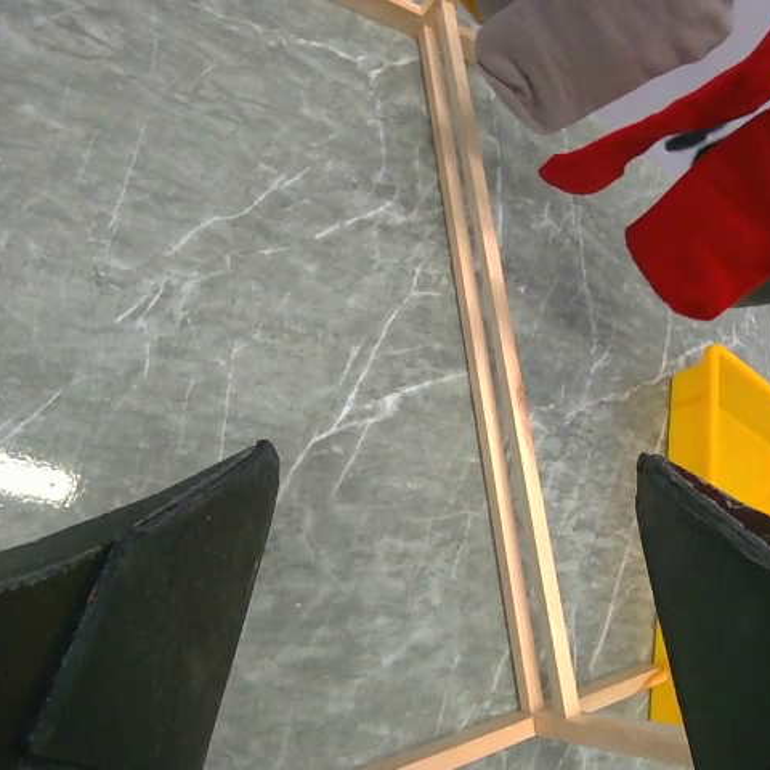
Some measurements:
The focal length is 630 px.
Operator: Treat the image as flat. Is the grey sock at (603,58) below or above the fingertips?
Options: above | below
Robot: above
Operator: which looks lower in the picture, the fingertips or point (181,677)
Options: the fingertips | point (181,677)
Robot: point (181,677)
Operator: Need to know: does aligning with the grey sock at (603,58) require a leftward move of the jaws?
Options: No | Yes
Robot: No
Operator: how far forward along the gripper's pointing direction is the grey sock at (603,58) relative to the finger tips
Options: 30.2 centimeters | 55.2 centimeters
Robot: 30.2 centimeters
